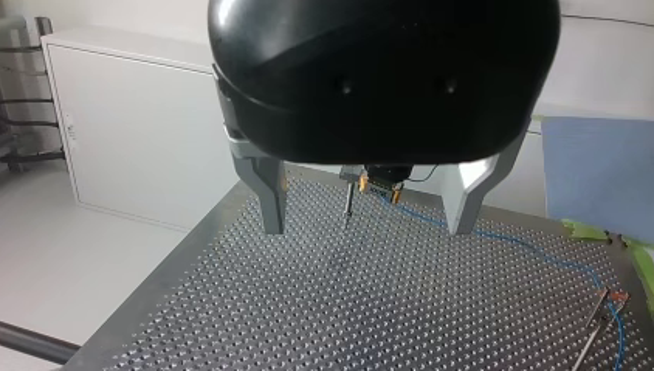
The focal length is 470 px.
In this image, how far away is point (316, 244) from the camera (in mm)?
858

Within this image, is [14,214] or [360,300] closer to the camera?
[360,300]

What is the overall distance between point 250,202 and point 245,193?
0.038m

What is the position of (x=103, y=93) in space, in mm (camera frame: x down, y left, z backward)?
(-336, 823, -1759)

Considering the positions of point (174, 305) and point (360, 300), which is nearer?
point (174, 305)

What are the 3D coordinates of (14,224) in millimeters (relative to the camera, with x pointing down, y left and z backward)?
(159, 1275, -1939)

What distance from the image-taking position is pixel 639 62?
61.00 inches

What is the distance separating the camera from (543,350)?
0.685 meters

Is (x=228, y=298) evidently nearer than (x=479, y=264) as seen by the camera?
Yes

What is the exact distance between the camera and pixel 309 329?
26.58 inches

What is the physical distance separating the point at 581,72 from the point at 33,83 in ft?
7.243

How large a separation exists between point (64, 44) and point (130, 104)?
0.978 feet

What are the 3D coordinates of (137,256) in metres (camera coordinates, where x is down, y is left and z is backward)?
(0.278, 0.738, -1.839)

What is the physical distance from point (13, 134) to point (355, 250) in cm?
206.0

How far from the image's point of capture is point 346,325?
69.0 cm

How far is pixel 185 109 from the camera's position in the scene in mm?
1705

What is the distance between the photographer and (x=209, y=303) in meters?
0.701

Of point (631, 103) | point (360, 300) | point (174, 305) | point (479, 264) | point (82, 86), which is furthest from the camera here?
point (82, 86)

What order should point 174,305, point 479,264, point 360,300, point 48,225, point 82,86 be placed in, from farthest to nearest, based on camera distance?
point 48,225, point 82,86, point 479,264, point 360,300, point 174,305

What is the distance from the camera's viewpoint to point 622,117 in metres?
1.648

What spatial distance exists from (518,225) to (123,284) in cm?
137.4

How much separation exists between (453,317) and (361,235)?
9.41 inches

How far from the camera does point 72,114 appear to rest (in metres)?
1.833
